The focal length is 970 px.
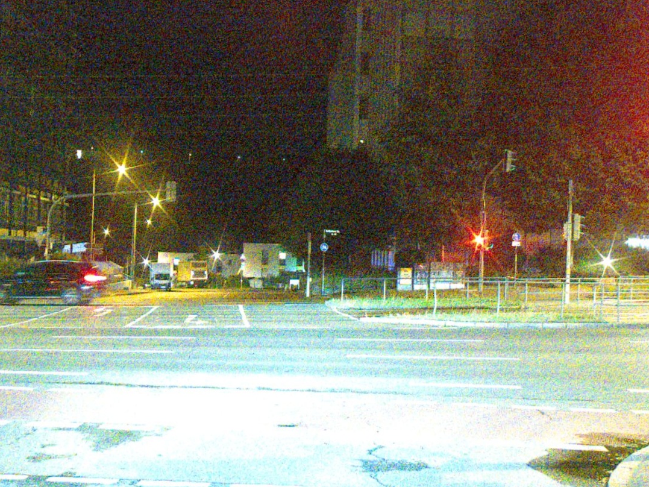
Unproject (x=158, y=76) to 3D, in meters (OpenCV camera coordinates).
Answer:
(-4.74, -4.52, 27.68)

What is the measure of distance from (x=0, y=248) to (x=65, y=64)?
838 inches

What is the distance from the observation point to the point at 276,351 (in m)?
17.4

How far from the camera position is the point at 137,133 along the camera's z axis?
31289 mm

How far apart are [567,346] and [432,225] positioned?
3289 cm

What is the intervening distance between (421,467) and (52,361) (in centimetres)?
893

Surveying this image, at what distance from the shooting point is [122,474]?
277 inches

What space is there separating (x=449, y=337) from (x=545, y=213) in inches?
1556

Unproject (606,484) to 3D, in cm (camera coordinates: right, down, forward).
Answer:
(217, 176, 750)

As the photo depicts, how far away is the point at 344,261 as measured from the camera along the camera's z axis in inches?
2399

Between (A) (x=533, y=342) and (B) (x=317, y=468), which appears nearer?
(B) (x=317, y=468)

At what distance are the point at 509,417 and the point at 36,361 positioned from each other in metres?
8.05

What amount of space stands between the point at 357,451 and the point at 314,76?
20154mm

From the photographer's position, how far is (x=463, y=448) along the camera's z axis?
8593mm

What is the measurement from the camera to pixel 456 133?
53139mm

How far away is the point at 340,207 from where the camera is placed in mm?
58350

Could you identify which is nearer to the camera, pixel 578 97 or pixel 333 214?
pixel 578 97

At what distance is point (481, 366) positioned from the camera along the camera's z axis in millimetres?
15741

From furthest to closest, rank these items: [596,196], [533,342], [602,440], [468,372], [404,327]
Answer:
[596,196], [404,327], [533,342], [468,372], [602,440]

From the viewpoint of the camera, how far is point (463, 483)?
7257mm

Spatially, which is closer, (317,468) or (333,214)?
(317,468)

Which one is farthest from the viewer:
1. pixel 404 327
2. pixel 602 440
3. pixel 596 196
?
pixel 596 196

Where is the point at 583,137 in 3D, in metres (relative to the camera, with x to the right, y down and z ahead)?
(15.64, -6.08, 59.38)
